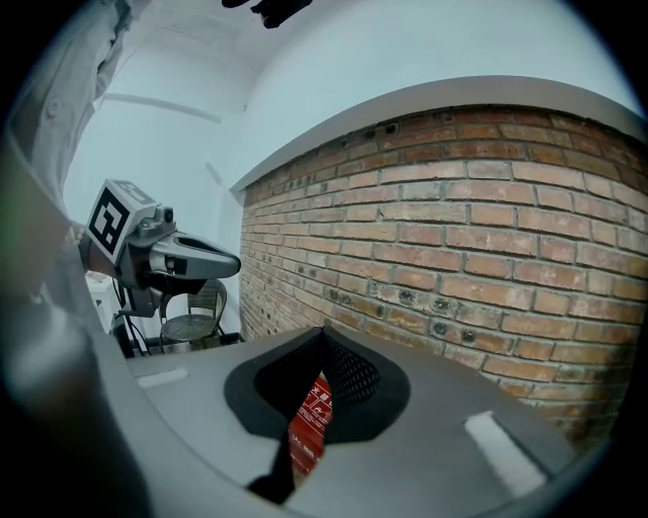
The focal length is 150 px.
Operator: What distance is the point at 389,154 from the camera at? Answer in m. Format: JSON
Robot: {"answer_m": 0.412}
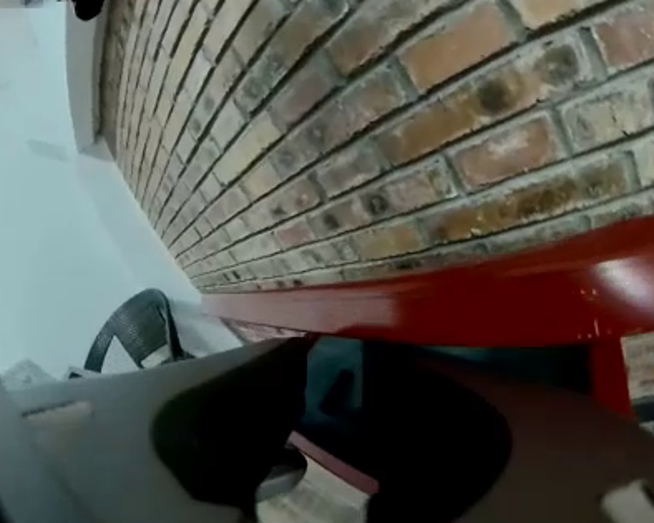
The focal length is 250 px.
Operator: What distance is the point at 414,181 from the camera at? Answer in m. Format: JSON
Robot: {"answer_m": 0.280}
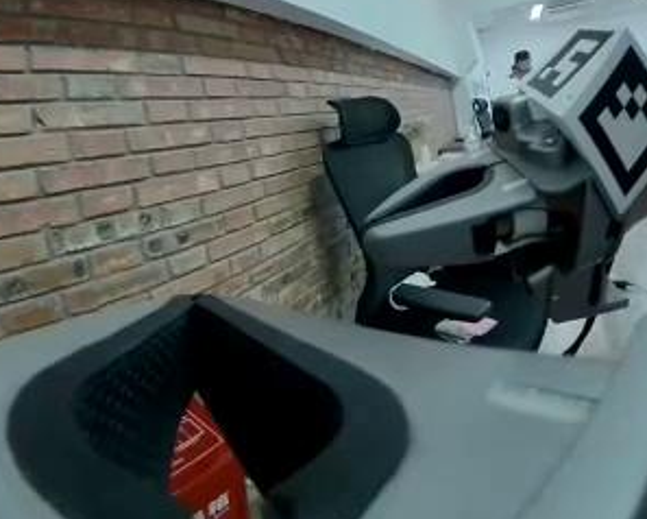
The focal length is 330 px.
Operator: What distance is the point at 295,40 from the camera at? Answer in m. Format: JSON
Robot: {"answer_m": 1.002}
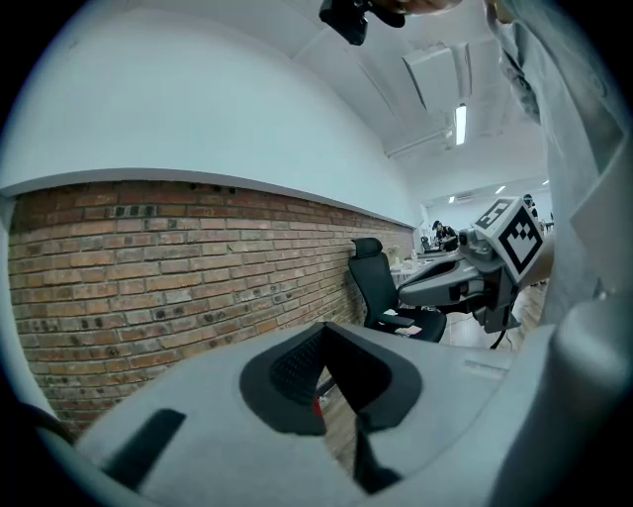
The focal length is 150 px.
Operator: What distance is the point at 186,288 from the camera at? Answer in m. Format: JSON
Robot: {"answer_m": 0.486}
